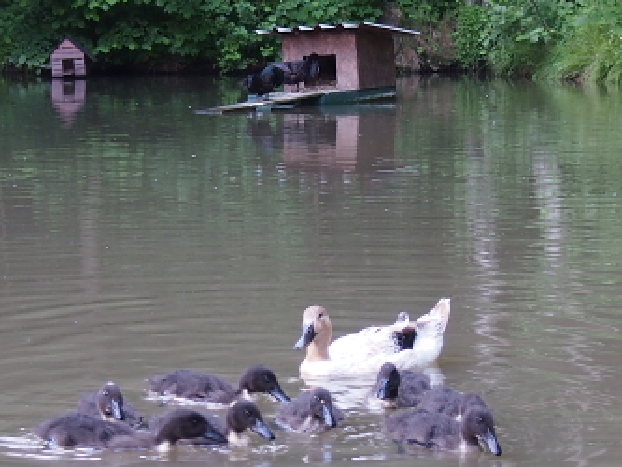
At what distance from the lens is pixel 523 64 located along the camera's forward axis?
39.2 m

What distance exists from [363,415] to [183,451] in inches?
36.3

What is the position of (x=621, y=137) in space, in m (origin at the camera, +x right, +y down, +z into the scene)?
(3.27, -1.02, 19.78)

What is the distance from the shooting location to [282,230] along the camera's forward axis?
11.6 metres

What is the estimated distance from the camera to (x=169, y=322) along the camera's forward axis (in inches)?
335

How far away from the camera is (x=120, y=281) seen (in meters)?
9.61

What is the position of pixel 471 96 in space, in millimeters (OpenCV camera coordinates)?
(2597, -2224, 30229)

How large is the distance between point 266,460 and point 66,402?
1.09 m

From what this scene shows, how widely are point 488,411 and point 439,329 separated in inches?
59.3

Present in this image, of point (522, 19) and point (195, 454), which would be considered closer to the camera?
point (195, 454)

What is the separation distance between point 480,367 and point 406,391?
0.79m

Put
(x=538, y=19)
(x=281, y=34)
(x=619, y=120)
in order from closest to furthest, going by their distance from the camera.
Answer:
(x=619, y=120) → (x=281, y=34) → (x=538, y=19)

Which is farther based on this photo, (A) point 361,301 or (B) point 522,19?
(B) point 522,19

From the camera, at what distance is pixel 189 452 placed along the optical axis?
20.8 ft

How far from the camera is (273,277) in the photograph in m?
9.70

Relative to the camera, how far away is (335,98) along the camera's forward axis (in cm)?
2789

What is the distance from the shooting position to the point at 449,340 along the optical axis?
8255mm

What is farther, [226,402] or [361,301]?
[361,301]

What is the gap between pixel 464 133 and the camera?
20646 mm

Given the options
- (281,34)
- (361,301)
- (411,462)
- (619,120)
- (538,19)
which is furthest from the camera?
(538,19)

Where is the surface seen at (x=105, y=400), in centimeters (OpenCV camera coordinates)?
(-73, 59, 654)

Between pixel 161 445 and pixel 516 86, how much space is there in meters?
28.6

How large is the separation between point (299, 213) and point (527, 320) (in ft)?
13.9
